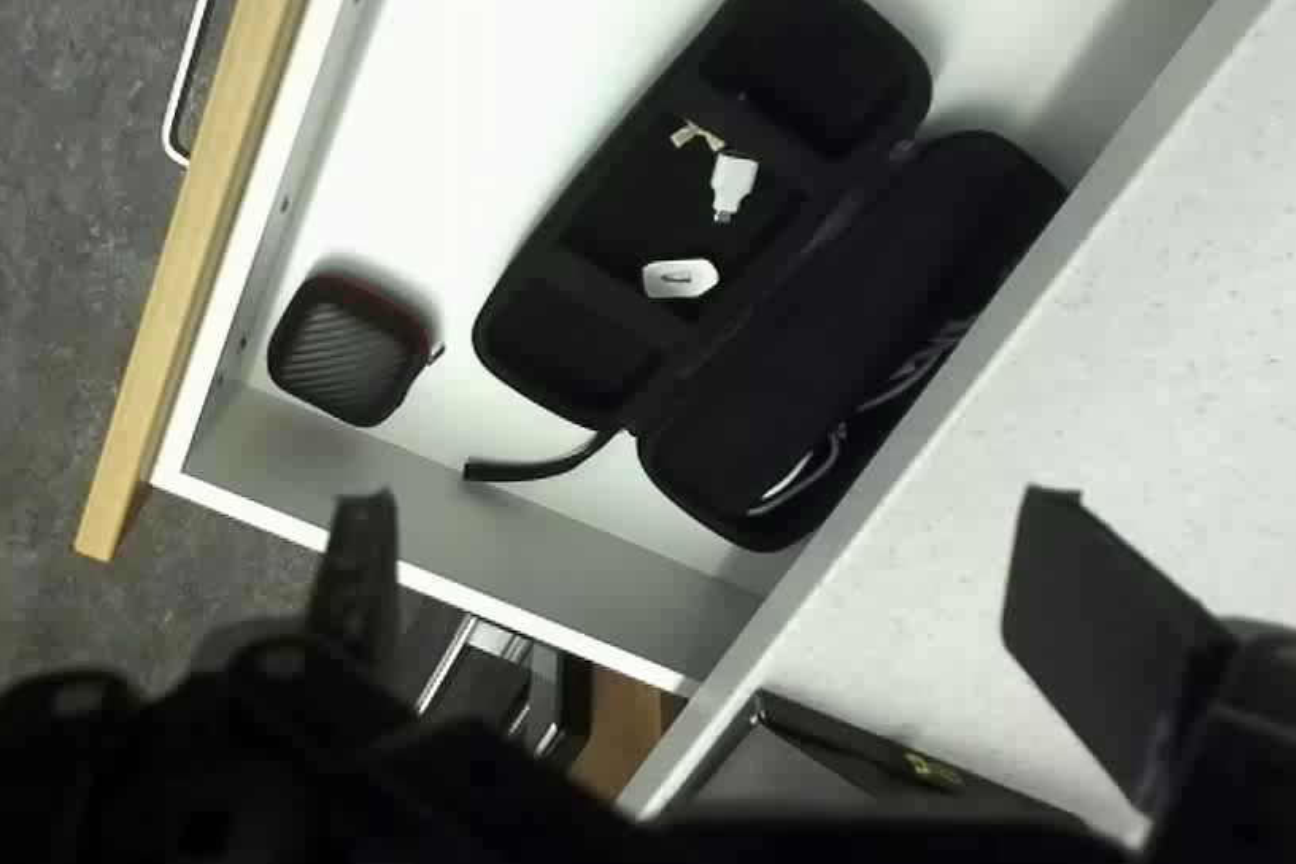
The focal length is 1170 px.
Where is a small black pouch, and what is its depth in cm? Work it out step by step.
Position in the image: (353, 350)
Endpoints: (286, 309), (417, 378)
Size in the image = √((417 - 286)² + (378 - 309)²) = 148 px
Physical size ≈ 7.5 cm
Depth = focal length × physical size / size in the image = 1170 × 7.5 / 148 = 59.3 cm
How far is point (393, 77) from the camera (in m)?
0.542
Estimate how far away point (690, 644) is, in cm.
61.1
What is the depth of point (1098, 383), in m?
0.421
